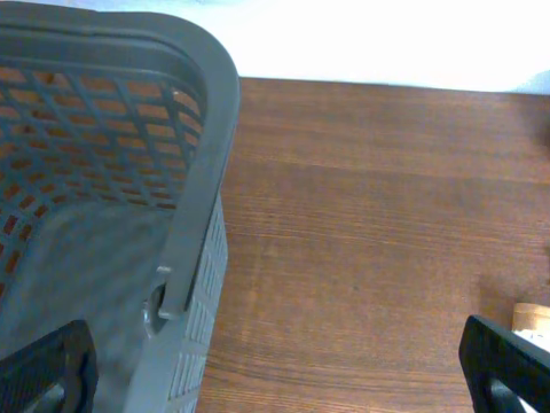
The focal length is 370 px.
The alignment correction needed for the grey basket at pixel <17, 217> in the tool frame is 30 centimetres left and 12 centimetres down.
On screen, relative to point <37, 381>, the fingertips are higher.
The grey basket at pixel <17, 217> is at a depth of 41 centimetres.
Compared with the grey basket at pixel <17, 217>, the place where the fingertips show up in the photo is lower.
